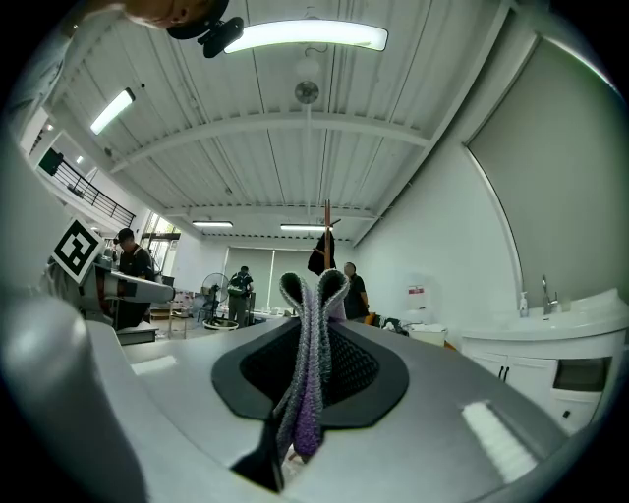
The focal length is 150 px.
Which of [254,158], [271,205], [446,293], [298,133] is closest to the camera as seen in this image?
[446,293]

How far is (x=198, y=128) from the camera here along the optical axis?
1.244 metres

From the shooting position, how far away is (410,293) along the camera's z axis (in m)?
1.661

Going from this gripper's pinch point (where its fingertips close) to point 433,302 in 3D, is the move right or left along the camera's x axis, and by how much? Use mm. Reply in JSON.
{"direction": "right", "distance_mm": 1454}

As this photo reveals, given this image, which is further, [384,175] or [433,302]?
[384,175]

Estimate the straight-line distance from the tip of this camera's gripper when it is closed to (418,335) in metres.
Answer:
1.590

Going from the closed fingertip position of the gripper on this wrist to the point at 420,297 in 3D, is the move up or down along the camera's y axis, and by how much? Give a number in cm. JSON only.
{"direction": "down", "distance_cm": 58.2}

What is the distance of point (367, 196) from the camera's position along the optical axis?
2.687 meters

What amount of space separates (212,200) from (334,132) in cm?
287.4

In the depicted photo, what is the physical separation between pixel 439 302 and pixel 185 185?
4.583 m

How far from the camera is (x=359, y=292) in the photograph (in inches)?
82.19

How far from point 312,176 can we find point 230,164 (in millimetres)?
1323

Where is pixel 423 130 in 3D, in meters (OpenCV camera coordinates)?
(1.311, -1.411, 1.285)

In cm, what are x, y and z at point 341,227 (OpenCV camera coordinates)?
(71.8, -51.2, 394.4)

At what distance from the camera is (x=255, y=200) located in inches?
115.12

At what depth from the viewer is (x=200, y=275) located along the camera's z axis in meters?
4.227

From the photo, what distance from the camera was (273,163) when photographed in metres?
2.026

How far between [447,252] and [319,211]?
233.0 centimetres

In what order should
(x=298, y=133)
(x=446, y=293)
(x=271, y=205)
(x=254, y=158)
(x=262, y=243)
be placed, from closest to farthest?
(x=446, y=293)
(x=298, y=133)
(x=254, y=158)
(x=271, y=205)
(x=262, y=243)

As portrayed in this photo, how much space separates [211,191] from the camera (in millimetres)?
2570

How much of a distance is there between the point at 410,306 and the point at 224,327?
2733 mm

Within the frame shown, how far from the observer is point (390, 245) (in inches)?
104.02

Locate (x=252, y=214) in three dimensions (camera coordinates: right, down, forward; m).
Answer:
(-1.369, -0.695, 3.074)

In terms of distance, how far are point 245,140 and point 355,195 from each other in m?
2.042

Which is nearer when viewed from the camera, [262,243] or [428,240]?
[428,240]

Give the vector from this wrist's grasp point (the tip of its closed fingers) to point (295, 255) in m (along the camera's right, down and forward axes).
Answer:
(-0.593, 0.240, 4.440)

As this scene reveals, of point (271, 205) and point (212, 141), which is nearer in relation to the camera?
point (212, 141)
